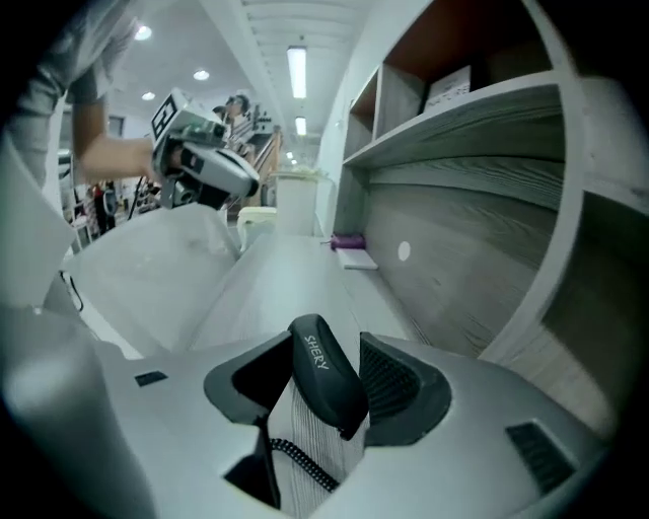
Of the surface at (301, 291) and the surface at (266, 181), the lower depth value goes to the surface at (301, 291).
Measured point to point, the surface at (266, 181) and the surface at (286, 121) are 178.2 centimetres apart.
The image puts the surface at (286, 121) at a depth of 313.4 centimetres.
